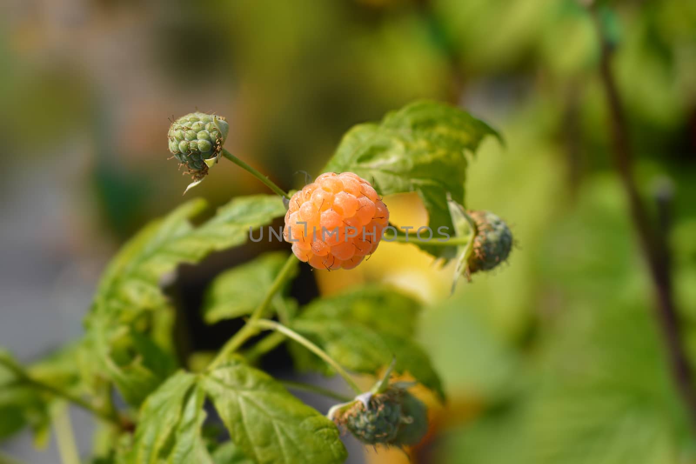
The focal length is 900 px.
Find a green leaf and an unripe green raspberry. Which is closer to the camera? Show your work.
Green leaf: at (145, 295), depth ≈ 20.2 cm
Unripe green raspberry: at (386, 418), depth ≈ 17.6 cm
Depths: 17.6 < 20.2
Closer to the camera: unripe green raspberry
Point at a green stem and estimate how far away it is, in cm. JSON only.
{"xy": [255, 314], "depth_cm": 18.6}
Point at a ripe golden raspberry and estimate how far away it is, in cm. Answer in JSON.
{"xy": [335, 221], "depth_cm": 15.8}
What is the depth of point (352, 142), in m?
0.181
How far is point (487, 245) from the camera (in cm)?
17.7
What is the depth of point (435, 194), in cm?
18.2
